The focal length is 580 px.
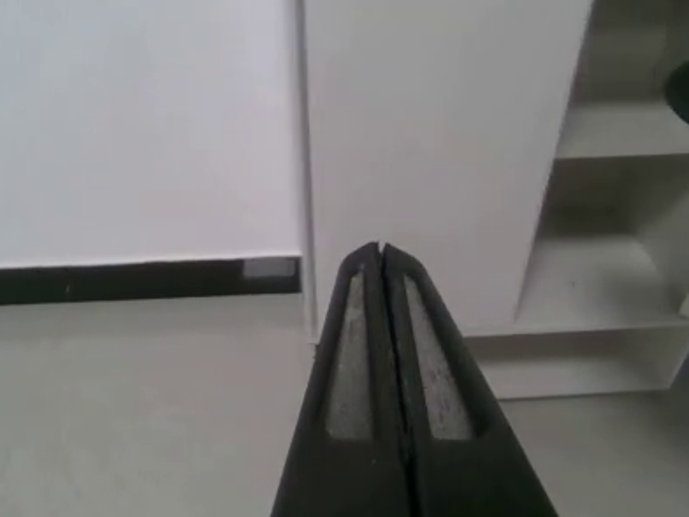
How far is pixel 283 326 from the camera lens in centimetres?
70.8

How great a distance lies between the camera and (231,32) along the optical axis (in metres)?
0.581

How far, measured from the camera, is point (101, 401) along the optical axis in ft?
2.031

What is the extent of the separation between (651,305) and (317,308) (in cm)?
33.8

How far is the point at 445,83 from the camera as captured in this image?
1.351 feet

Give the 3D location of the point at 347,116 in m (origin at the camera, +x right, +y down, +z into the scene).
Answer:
(0.000, -0.101, 0.417)

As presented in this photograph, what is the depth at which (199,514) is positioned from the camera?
20.72 inches

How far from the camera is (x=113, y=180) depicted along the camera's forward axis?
2.145 ft

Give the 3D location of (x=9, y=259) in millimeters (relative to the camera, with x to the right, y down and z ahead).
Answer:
(-415, 1, 694)

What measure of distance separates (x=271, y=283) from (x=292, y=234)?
0.249ft

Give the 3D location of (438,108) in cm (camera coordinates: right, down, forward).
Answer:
(6.6, -10.8, 42.1)

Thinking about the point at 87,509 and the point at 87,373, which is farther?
the point at 87,373

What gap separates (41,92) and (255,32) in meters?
0.232

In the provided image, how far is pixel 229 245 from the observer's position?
28.13 inches

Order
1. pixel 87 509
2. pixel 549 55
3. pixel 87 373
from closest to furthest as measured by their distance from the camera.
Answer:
pixel 549 55, pixel 87 509, pixel 87 373

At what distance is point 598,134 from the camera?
53.9cm

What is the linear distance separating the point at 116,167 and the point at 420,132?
1.251 feet

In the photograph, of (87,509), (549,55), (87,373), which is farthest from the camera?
(87,373)

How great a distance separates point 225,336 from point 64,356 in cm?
19.0

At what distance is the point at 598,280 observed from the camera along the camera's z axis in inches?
24.01

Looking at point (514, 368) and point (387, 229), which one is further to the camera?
point (514, 368)

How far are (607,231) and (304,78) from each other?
0.440 metres

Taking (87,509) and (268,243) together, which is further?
(268,243)
